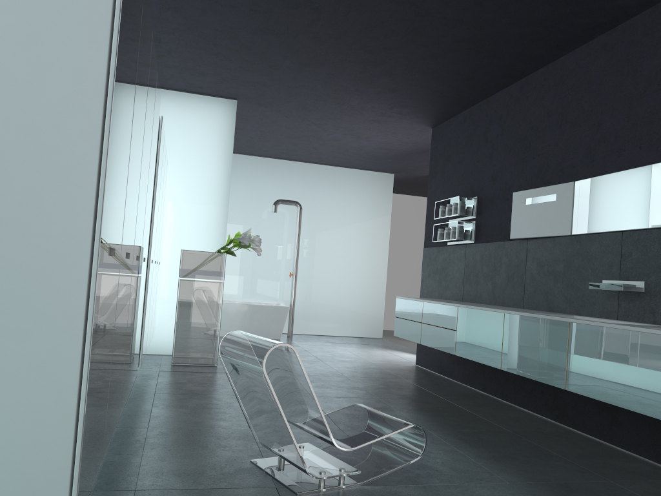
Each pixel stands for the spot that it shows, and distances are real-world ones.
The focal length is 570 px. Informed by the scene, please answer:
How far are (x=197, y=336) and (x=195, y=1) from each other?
4.02m

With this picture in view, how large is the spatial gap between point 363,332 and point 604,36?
8.53m

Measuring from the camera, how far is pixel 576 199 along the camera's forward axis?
18.4ft

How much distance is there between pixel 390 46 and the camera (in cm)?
613

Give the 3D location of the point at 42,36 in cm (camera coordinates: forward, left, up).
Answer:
(182, 91, 71)

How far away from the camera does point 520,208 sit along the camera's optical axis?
21.0ft

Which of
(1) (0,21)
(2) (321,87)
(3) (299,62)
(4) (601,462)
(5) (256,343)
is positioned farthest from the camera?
(2) (321,87)

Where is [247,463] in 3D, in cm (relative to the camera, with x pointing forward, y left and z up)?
(377, 55, -134)

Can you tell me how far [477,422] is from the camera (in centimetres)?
546

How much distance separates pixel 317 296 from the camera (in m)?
12.6

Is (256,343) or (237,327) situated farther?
(237,327)

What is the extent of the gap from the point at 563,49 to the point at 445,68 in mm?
1307

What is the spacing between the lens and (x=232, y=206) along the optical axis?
39.9 feet

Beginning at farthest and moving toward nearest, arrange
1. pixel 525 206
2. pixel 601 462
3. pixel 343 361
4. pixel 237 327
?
pixel 237 327
pixel 343 361
pixel 525 206
pixel 601 462

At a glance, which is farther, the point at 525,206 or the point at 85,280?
the point at 525,206

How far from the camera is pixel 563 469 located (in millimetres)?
4152

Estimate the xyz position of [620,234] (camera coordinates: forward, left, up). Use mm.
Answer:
(5033, -2546, 226)

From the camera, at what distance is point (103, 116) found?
1.87m

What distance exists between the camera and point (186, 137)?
8226 mm

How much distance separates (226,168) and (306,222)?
14.3ft

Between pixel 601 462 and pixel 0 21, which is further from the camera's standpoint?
pixel 601 462

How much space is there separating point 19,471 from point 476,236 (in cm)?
651

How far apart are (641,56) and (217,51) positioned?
14.5 ft
